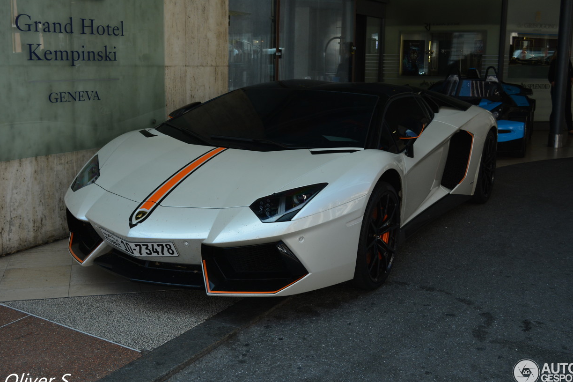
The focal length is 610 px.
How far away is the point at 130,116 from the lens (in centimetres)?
541

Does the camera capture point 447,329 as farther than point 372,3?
No

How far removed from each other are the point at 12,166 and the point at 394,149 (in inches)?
106

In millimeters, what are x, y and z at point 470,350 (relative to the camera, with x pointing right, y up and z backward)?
(890, -772, -2973)

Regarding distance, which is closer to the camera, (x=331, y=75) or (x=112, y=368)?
(x=112, y=368)

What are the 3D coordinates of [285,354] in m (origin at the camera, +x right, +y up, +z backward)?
(0.00, -0.78, -2.93)

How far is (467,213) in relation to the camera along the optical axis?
221 inches

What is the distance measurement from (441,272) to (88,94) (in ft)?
10.0

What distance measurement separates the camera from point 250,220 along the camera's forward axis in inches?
120

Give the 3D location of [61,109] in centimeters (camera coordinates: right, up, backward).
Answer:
(-173, 63, -471)

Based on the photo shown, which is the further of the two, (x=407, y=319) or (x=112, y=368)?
(x=407, y=319)

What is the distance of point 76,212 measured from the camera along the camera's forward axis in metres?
3.50

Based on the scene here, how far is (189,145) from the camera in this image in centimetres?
394

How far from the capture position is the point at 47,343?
9.66ft

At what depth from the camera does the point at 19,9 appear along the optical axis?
429 cm

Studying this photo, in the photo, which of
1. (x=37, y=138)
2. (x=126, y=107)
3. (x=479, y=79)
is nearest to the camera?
(x=37, y=138)

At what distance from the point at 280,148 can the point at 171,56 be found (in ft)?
8.22

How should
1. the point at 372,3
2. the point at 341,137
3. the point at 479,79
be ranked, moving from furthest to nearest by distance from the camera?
the point at 372,3 → the point at 479,79 → the point at 341,137

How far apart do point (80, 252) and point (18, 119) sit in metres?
1.40

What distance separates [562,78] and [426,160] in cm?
635

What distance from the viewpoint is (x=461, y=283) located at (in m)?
3.87

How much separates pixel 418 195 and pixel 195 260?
186 centimetres

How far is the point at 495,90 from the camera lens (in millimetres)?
9128
